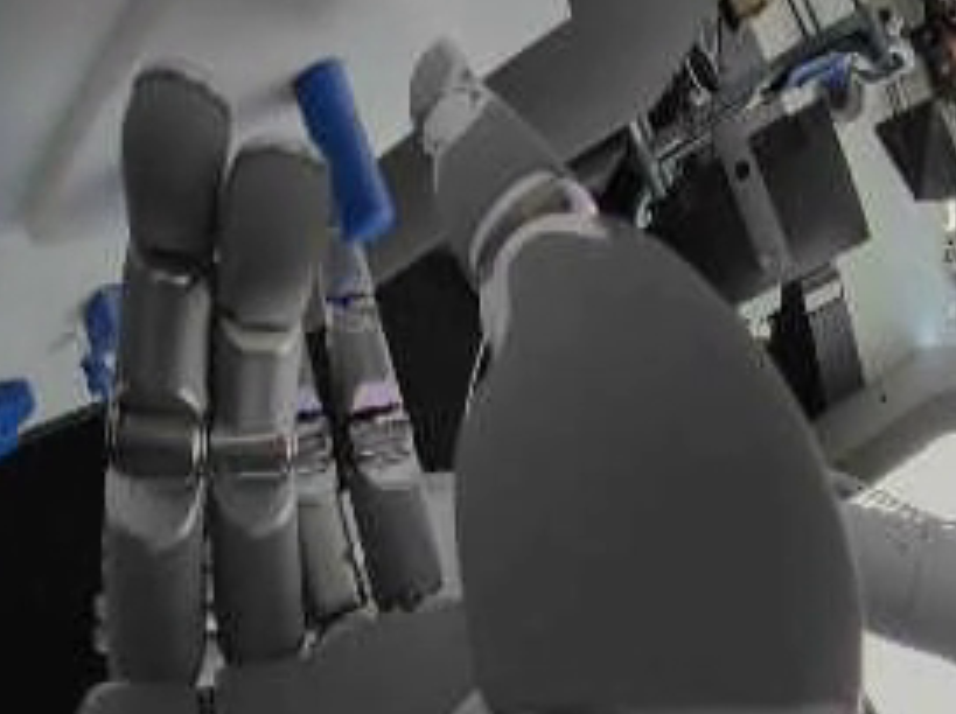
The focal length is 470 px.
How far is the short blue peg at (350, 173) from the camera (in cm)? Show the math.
True size ≈ 4.6 cm
Edges: (314, 65), (374, 241)
Apparent size = √((374 − 314)² + (241 − 65)²) = 186 px
Depth = focal length × true size ÷ apparent size = 470 × 4.6 ÷ 186 = 11.6 cm
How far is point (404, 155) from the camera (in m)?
0.263
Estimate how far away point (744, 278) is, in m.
1.018
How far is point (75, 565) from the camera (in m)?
0.544
